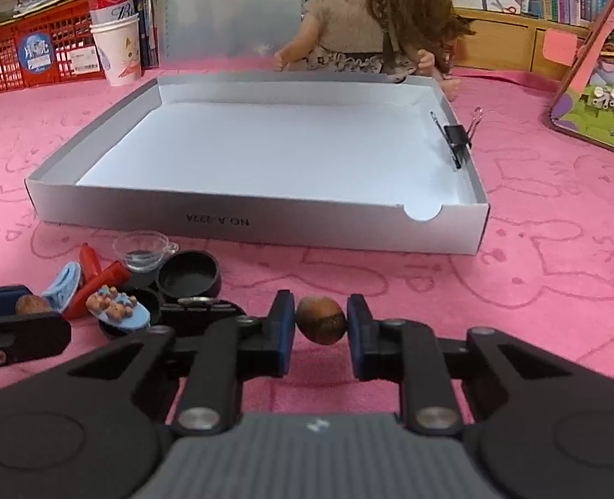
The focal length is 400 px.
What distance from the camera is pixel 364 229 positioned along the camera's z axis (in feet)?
0.712

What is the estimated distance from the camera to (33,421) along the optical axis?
0.051m

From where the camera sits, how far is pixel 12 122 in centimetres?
44.4

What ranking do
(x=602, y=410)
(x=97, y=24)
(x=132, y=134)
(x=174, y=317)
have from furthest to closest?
(x=97, y=24) → (x=132, y=134) → (x=174, y=317) → (x=602, y=410)

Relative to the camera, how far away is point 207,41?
0.529 metres

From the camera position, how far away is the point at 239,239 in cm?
23.4

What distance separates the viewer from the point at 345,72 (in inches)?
15.21

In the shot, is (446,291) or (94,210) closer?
(446,291)

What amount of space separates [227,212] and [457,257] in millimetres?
132

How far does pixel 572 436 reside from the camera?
0.157ft

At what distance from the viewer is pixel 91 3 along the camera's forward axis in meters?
0.430

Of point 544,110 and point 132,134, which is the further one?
point 544,110

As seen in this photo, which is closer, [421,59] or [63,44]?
[421,59]

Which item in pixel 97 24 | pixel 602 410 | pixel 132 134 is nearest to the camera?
pixel 602 410

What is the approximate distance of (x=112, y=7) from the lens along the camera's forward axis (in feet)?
1.443

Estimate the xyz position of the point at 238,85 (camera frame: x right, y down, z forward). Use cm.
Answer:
(-7.3, -17.0, 39.9)

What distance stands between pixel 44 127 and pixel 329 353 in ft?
1.484

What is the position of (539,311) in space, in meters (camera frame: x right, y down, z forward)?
(0.120, 0.035, 0.186)

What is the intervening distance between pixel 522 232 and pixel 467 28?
320 mm

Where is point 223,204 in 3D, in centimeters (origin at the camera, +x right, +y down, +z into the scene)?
(-4.5, -2.4, 21.8)

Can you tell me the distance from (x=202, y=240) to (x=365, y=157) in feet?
0.471

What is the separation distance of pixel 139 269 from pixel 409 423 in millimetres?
175

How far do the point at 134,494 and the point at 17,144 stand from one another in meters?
0.485
